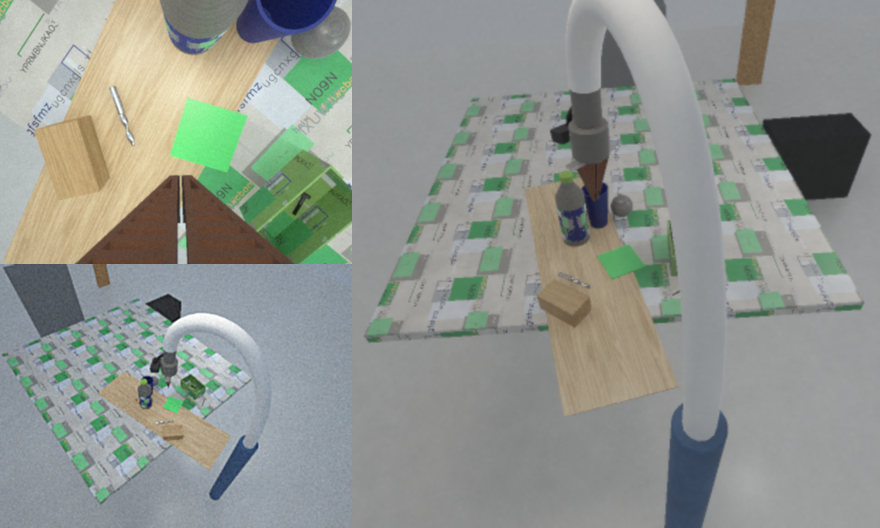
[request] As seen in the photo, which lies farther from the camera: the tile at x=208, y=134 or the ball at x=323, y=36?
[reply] The tile.
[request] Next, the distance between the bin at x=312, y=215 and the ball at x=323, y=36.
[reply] 233 millimeters.
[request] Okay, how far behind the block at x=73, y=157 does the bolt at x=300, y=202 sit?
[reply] 42 millimeters.
